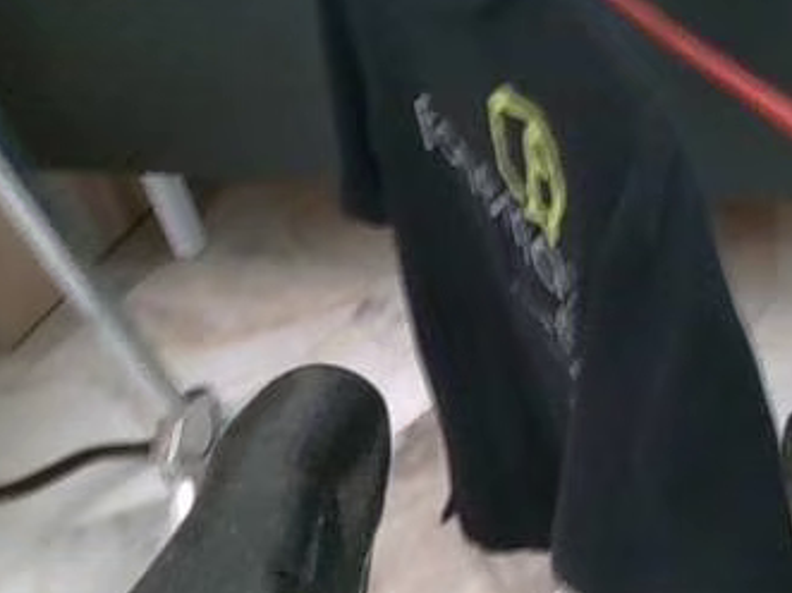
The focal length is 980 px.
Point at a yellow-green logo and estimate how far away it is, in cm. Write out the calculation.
Pixel: (534, 178)
Endpoints: (514, 90), (542, 230)
Span in the image = sqrt((542 - 514)^2 + (230 - 90)^2) = 143 px
Actual span: about 6.1 cm
Depth = focal length * actual span / span in the image = 980 * 6.1 / 143 = 41.8 cm
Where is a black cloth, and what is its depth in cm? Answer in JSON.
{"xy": [506, 135], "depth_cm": 42.7}
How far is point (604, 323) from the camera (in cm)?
37.2
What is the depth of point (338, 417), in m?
0.090
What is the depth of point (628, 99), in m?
0.342
